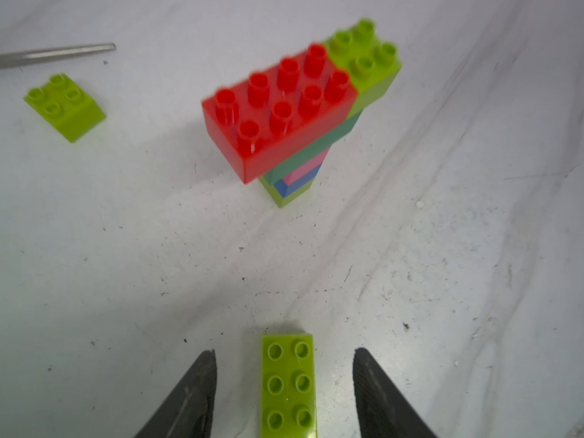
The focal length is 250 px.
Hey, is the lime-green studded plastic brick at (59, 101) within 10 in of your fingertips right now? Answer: Yes.
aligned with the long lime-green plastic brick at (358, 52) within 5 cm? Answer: No.
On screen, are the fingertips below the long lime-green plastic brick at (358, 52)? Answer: Yes.
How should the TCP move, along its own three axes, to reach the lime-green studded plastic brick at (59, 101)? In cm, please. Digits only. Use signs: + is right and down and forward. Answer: -13.9, -8.1, 10.8
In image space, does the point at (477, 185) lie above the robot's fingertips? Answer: Yes.
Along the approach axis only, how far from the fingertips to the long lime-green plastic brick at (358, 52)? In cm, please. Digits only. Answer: 6.1
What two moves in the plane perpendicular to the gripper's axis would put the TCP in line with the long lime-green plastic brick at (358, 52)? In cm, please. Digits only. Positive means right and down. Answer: 3.3, -10.1
